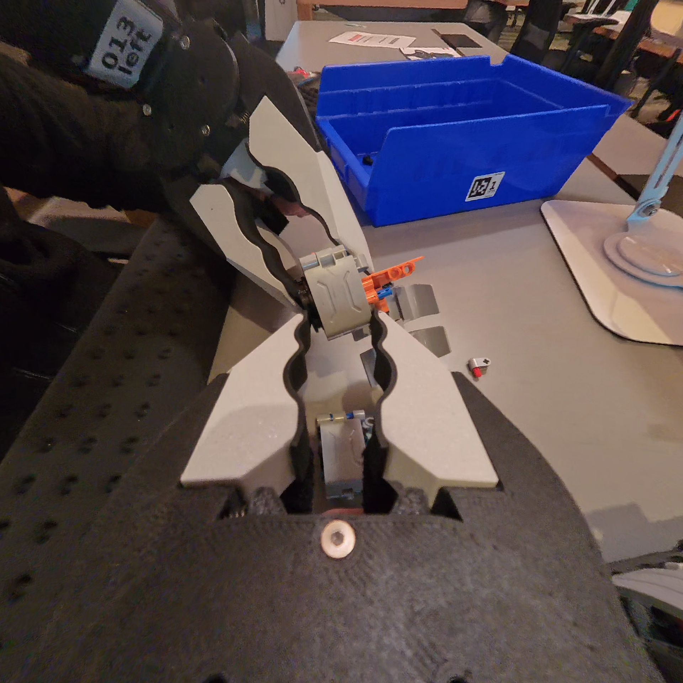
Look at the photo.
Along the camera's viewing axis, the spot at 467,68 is 40.6 centimetres out.
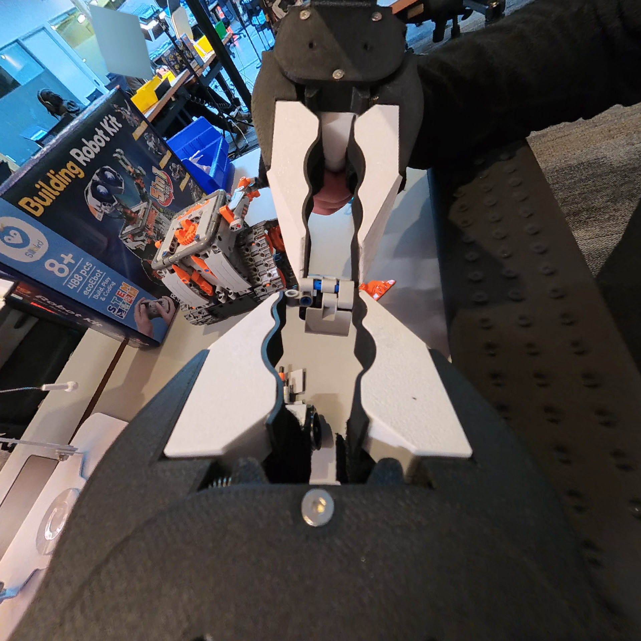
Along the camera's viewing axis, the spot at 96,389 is 43.0 centimetres out.
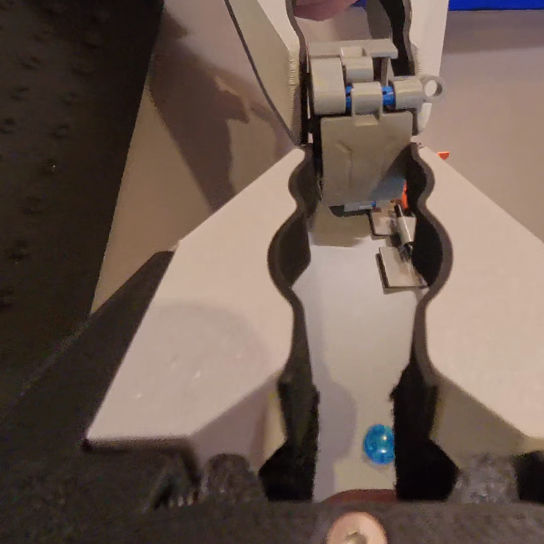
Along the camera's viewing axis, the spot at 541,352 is 7.0 centimetres out.
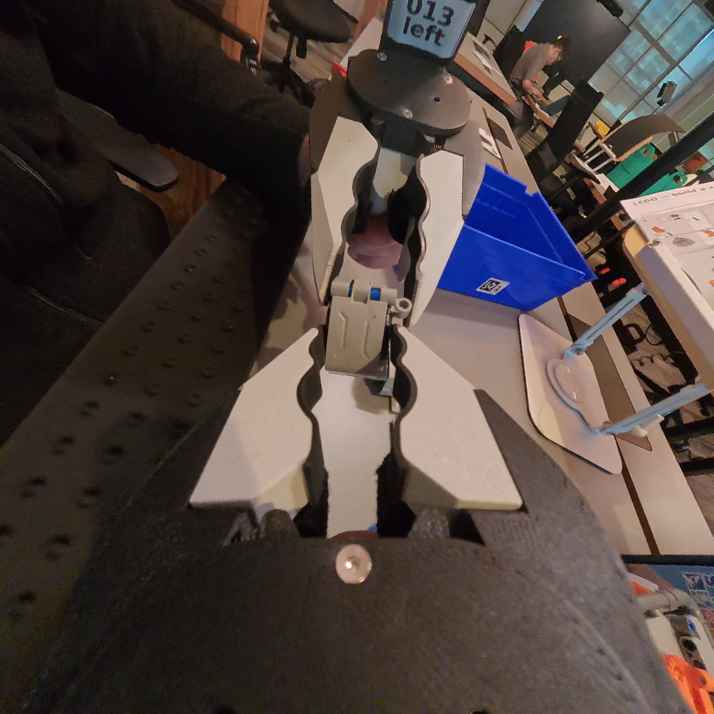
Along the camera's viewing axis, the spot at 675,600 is 16.9 centimetres out.
